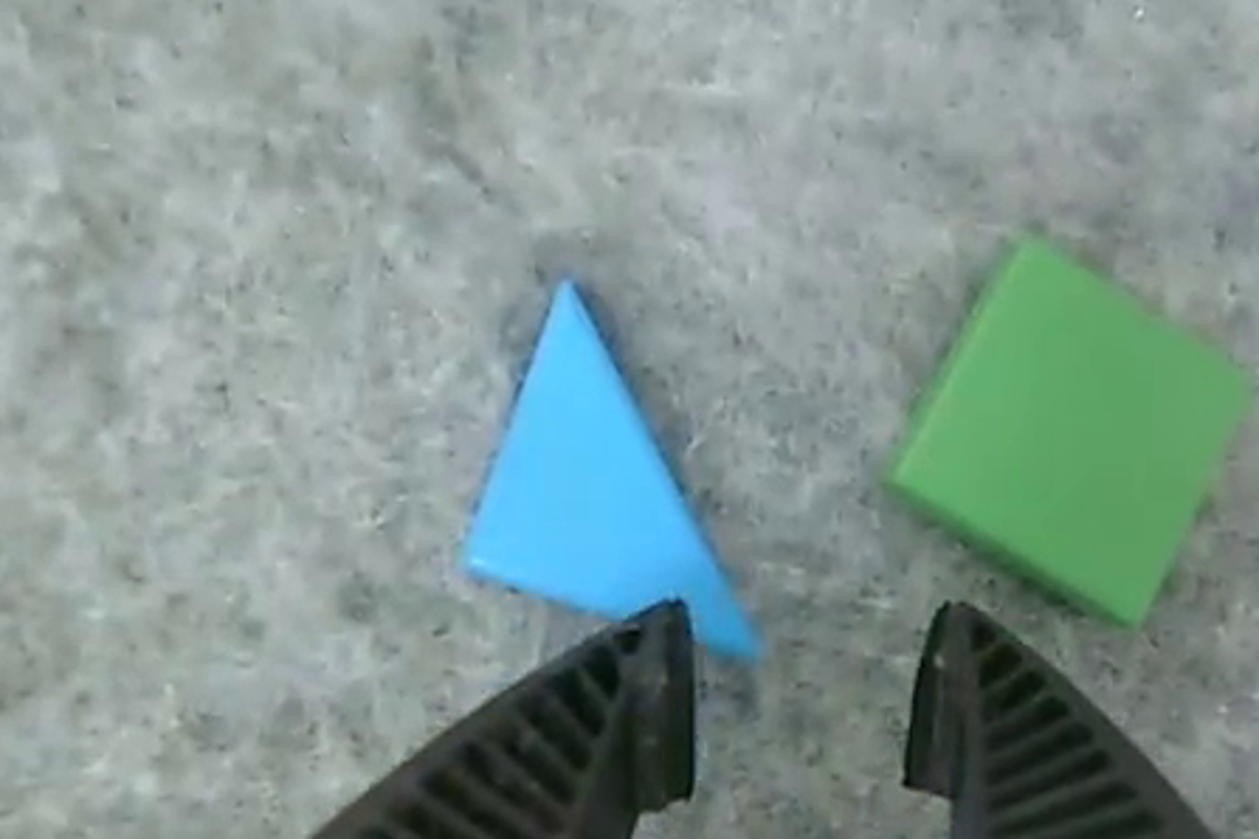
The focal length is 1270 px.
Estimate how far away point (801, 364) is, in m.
0.157
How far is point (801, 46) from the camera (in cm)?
16.1
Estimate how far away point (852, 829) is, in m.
0.152
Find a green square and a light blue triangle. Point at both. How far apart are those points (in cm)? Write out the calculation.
Green square: at (1071, 432), depth ≈ 15.3 cm
Light blue triangle: at (590, 485), depth ≈ 14.2 cm
Gap across the image ≈ 5.7 cm
Depth gap = 15.3 − 14.2 = 1.1 cm
Total distance = √(gap across the image² + depth gap²) = √(5.7² + 1.1²) = 5.8 cm
